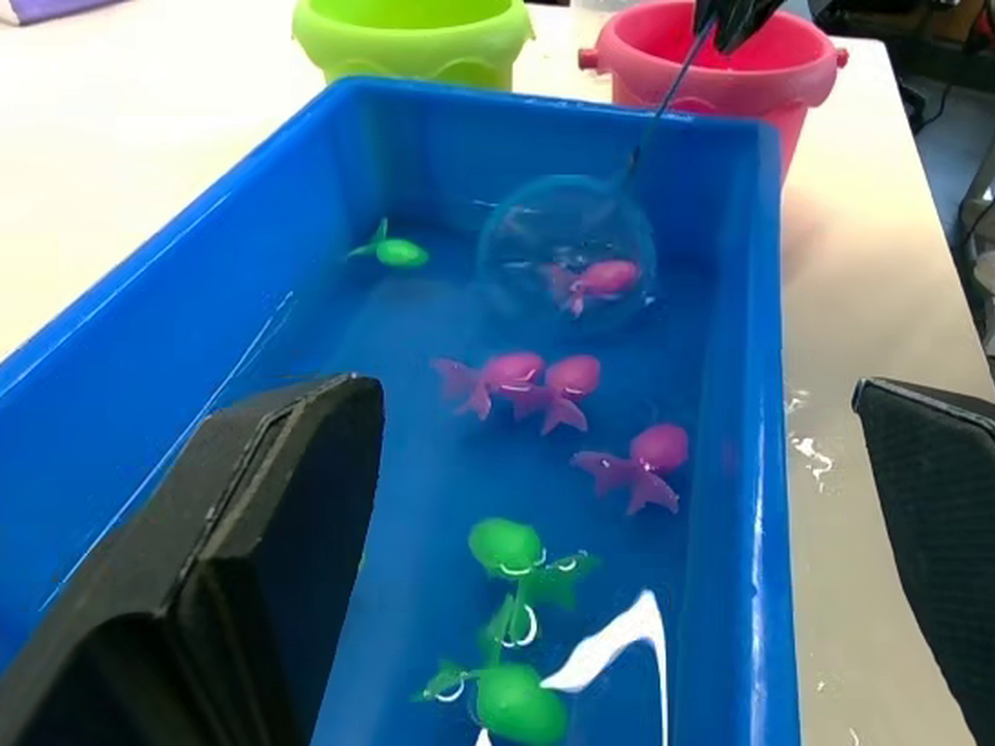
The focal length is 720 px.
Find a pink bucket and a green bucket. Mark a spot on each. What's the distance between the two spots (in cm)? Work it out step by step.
Pink bucket: at (783, 73), depth ≈ 29.9 cm
Green bucket: at (439, 40), depth ≈ 31.3 cm
Difference across the image ≈ 15.0 cm
Depth difference = 31.3 − 29.9 = 1.4 cm
Total distance = √(difference across the image² + depth difference²) = √(15.0² + 1.4²) = 15.1 cm
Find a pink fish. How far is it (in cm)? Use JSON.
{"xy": [661, 446], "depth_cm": 22.9}
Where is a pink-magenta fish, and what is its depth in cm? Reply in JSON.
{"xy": [572, 377], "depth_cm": 25.3}
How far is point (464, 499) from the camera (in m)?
0.22
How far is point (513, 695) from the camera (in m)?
0.16
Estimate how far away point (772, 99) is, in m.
0.30
